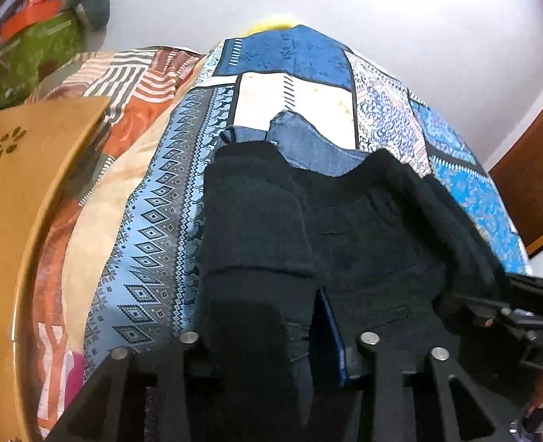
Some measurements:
- patterned bedspread position in the image: (396, 109)
